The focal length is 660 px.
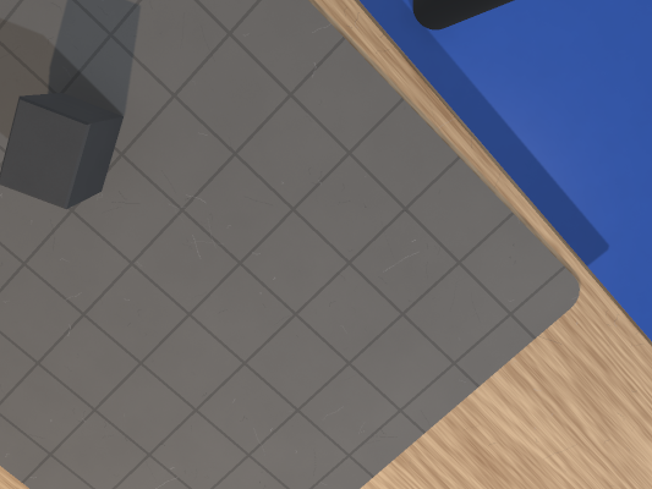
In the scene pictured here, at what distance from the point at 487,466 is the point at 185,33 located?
320 millimetres

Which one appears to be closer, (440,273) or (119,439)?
(440,273)

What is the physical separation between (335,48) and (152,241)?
0.499ft

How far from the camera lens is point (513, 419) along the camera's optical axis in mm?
412

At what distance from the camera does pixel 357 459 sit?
41.8 centimetres

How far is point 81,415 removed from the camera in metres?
0.414

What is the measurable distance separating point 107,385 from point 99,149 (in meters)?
0.153

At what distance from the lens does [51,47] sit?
1.170ft

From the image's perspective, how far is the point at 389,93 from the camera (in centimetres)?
36.0

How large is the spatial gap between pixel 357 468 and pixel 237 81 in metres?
0.251

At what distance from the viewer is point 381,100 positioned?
361 mm

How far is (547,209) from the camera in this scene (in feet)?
4.305

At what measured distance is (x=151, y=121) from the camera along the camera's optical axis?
36.6 centimetres

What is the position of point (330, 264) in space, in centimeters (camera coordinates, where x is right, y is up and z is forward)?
(0.3, -1.2, 38.5)

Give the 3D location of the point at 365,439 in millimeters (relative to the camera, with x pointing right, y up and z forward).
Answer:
(25, -124, 414)
